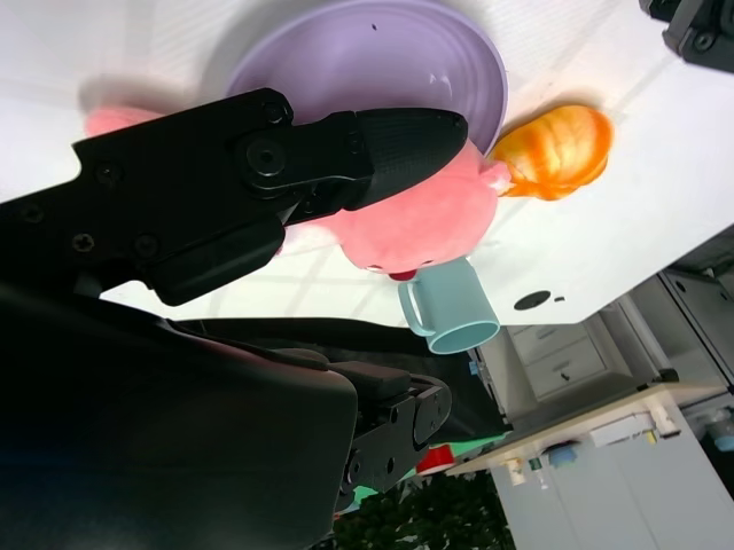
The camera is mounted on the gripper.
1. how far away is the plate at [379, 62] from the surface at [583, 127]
about 16.9 cm
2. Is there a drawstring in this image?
no
